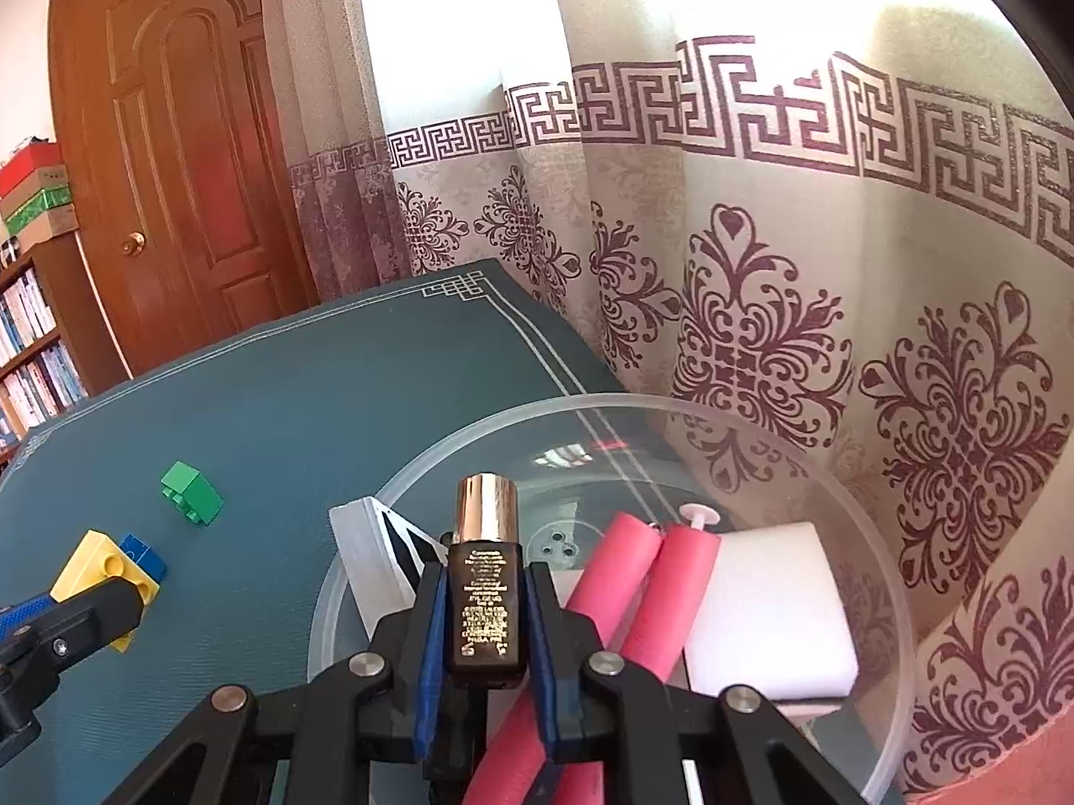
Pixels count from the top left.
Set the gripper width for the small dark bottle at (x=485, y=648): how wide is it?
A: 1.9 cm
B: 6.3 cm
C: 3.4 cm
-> A
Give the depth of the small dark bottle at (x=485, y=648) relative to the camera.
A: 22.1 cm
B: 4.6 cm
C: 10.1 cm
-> C
